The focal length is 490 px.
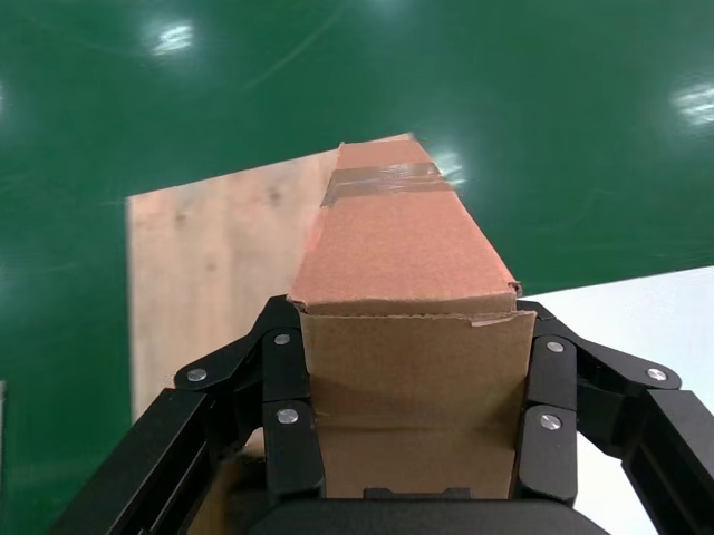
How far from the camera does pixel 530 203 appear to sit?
57.0 centimetres

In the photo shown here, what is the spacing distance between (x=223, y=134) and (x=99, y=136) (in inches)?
7.47

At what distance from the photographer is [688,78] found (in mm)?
560

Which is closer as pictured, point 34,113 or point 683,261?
point 683,261

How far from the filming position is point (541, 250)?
558mm

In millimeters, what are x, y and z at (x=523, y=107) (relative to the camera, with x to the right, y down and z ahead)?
(204, -196, 591)

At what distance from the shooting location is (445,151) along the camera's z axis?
0.601 metres

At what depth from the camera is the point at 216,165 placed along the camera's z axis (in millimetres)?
657

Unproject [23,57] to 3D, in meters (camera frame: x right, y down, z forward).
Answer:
(-0.502, -0.317, 0.737)

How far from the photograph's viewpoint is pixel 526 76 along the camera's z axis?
597 mm

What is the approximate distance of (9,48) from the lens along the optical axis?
744mm

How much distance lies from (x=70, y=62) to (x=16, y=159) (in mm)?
164

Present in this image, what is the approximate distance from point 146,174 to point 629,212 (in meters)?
0.618

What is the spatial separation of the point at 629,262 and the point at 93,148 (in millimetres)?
718

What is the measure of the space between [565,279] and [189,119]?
532 millimetres

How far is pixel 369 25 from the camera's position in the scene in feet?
2.116

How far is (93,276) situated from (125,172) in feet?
0.499

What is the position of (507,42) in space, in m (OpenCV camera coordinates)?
(0.188, -0.282, 0.607)

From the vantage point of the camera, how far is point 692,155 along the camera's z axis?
0.545m
